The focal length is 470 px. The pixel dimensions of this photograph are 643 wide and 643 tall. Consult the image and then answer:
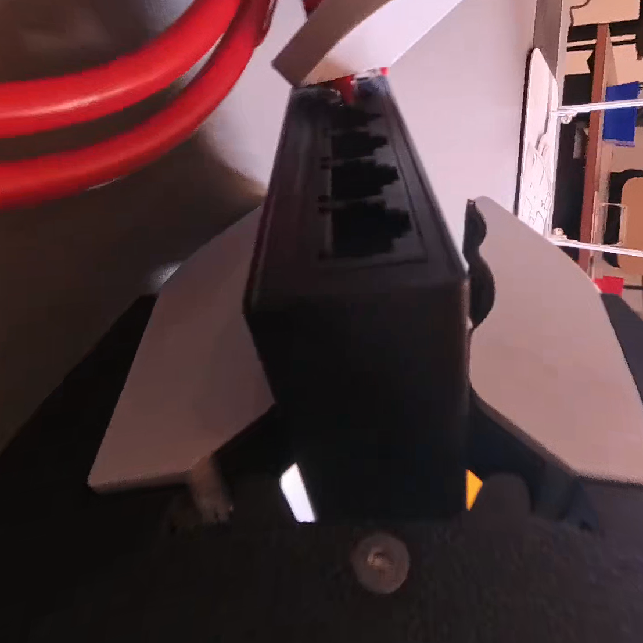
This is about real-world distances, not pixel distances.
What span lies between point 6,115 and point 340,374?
0.180ft

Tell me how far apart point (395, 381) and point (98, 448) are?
43 millimetres

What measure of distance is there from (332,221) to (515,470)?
0.04 metres

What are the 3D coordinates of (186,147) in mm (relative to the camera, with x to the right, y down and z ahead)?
(-33, -44, 115)

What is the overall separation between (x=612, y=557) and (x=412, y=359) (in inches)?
1.15

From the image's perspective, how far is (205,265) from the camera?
103mm

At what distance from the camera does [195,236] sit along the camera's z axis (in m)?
0.12

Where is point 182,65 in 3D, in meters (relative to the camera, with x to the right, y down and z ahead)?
(-0.023, -0.043, 0.074)

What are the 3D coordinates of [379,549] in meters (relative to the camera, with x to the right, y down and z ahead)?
(0.007, 0.024, 0.057)

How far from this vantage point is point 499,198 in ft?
1.15

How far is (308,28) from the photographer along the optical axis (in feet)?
0.25

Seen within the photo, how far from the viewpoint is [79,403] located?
0.08m

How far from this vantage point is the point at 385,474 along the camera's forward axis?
0.07m

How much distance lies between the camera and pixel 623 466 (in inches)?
2.46

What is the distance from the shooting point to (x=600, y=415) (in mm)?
68

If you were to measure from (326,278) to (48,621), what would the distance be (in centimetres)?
4.3

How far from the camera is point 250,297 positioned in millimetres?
55
